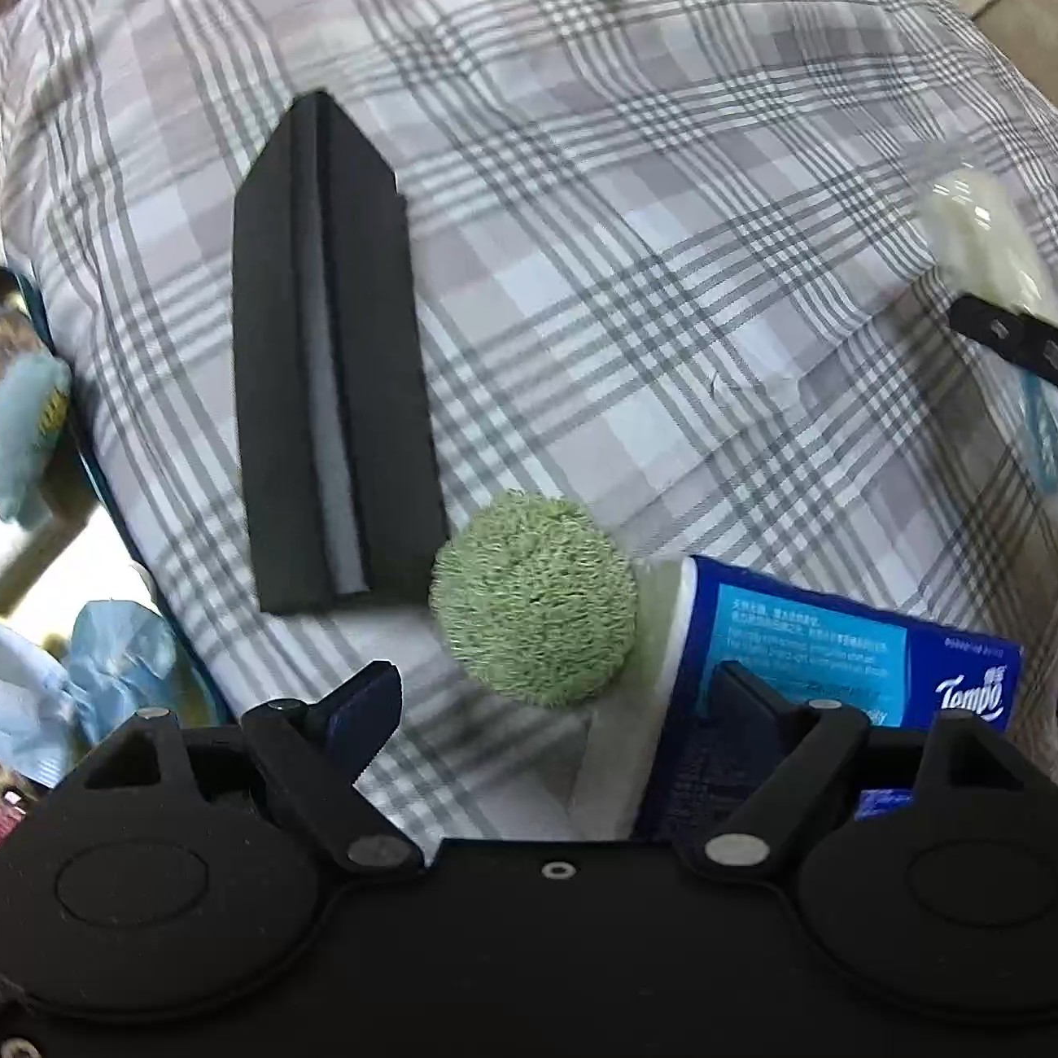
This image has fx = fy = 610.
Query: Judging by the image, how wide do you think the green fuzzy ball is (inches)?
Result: 2.2 inches
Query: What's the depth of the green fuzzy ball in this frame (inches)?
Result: 6.3 inches
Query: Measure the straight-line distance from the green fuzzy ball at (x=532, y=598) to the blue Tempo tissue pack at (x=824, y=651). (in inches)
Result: 3.3 inches
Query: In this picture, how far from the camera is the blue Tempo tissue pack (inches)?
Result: 6.3 inches
